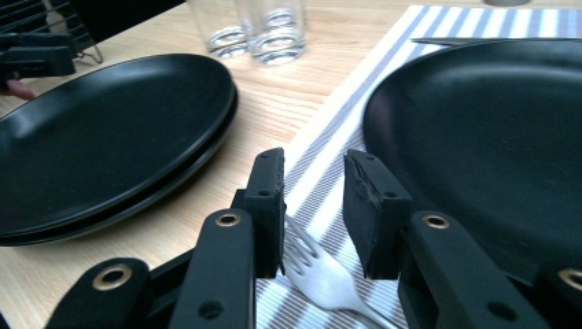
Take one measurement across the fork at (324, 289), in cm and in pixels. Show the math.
Actual span ~ 2.2 cm
Edge pixels: (313, 301), (345, 267)
Span in pixels = sqrt((345 - 313)**2 + (301 - 267)**2) = 47 px
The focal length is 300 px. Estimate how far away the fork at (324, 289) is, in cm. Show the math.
Distance from the camera = focal length * actual span / span in pixels = 300 * 2.2 / 47 = 14.0 cm
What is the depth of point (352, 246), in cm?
15.6
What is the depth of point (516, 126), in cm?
19.1
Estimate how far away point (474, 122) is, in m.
0.199
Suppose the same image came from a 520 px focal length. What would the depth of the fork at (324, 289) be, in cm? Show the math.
Distance from the camera = focal length * actual span / span in pixels = 520 * 2.2 / 47 = 24.3 cm
